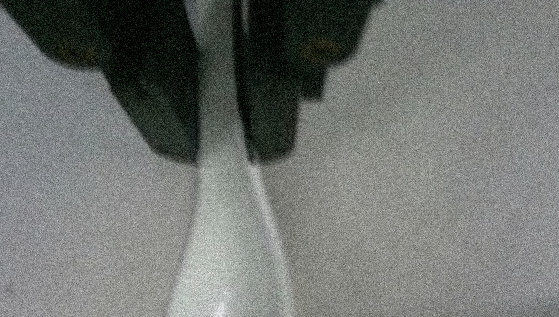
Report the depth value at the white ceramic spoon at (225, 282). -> ~116 millimeters
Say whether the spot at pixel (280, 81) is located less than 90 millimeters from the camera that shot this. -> Yes
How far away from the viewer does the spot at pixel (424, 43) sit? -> ~110 millimeters
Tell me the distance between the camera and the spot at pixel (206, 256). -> ~116 millimeters
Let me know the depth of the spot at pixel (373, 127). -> ~112 millimeters
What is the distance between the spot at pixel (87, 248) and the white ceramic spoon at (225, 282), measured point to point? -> ~37 millimeters
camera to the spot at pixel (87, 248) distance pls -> ~117 millimeters
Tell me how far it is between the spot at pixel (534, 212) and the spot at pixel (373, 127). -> ~44 millimeters
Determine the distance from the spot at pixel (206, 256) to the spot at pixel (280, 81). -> ~61 millimeters
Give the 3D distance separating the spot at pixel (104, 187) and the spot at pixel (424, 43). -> ~86 millimeters
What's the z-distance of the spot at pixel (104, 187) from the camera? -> ~115 millimeters
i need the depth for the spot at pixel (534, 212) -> ~113 millimeters
